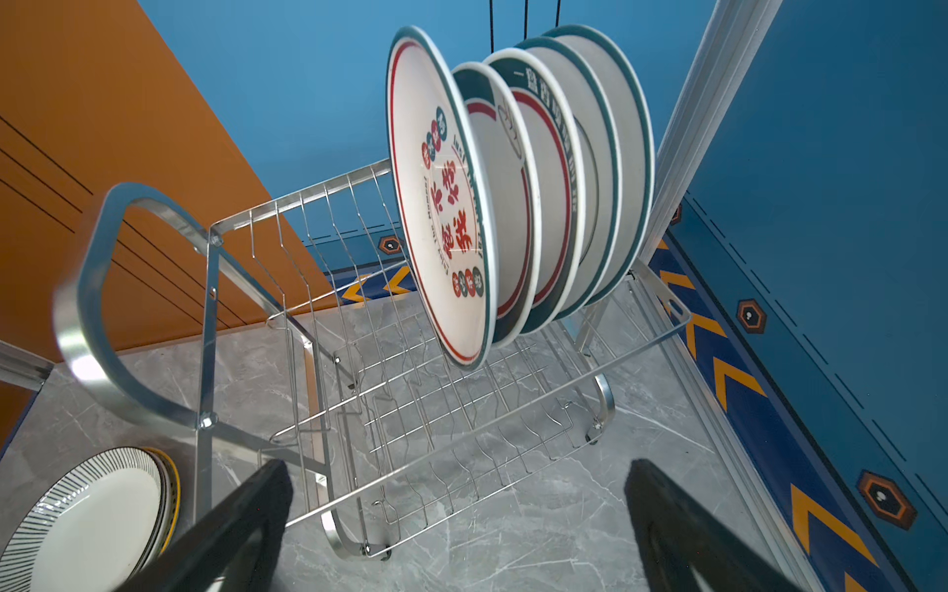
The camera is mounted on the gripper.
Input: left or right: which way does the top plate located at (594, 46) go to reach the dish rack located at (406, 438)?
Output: left
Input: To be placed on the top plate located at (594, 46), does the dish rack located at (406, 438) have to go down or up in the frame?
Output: up
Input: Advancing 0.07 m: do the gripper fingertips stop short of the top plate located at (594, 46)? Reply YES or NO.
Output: YES
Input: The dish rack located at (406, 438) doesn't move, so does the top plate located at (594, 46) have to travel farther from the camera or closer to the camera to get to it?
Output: farther
